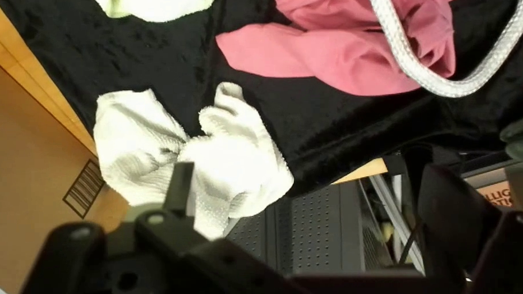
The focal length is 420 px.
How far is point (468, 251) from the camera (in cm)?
13.0
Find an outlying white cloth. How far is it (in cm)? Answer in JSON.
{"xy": [241, 175], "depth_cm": 48.8}
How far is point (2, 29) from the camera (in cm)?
48.7
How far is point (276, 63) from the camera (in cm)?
41.4
